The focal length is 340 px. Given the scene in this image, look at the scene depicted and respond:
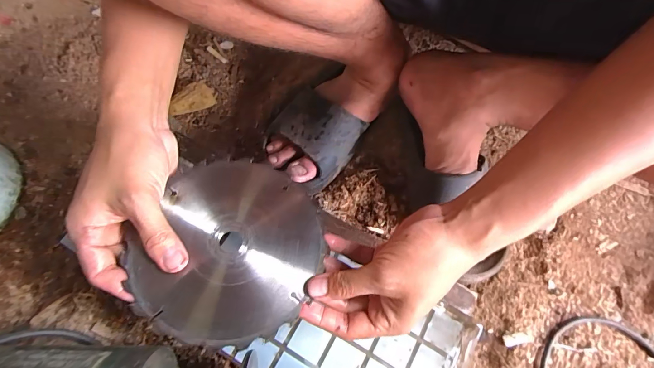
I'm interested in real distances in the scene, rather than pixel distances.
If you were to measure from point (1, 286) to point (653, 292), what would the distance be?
2.642ft

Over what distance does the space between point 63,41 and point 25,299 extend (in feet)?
1.285

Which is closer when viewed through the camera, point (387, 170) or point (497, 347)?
point (497, 347)

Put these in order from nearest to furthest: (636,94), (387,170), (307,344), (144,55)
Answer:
(636,94)
(144,55)
(307,344)
(387,170)

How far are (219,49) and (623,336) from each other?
26.06 inches

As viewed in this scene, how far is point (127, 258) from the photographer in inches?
11.15

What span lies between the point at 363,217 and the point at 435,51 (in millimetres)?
223

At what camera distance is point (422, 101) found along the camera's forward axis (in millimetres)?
403

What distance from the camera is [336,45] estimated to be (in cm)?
33.8

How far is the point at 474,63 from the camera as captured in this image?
1.220 ft

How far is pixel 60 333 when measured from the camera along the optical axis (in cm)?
32.0

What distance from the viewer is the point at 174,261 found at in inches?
10.86

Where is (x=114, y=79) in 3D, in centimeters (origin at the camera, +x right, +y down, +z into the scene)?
(-17.2, -8.5, 27.8)

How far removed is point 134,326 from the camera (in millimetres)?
361

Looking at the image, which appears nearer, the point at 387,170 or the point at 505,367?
the point at 505,367

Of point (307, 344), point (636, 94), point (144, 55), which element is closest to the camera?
point (636, 94)

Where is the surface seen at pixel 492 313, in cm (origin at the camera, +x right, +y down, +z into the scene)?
(19.8, 15.5, 41.2)

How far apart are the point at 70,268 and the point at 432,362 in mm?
423

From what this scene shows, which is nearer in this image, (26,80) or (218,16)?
(218,16)

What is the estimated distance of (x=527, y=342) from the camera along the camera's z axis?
39.5cm

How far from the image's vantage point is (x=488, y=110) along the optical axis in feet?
1.197

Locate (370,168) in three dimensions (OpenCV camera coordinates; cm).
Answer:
(6.0, -2.1, 47.1)

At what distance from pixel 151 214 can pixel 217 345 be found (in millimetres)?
114
